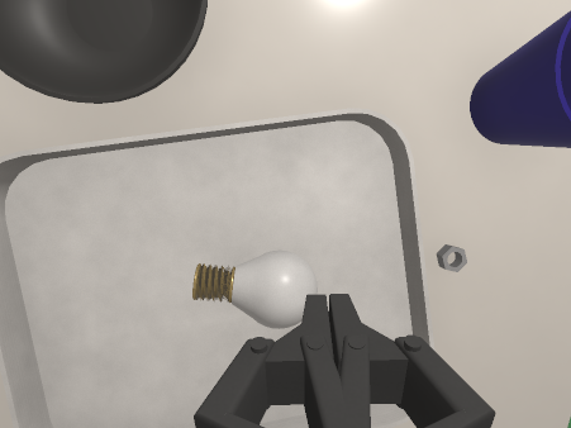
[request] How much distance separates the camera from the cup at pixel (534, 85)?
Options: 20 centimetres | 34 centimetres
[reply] 20 centimetres
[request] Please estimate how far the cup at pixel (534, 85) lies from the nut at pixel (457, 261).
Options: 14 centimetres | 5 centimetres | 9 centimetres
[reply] 14 centimetres
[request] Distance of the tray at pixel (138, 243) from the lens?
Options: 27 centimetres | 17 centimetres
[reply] 27 centimetres
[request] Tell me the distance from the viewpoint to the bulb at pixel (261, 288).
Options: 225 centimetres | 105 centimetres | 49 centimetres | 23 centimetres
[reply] 23 centimetres
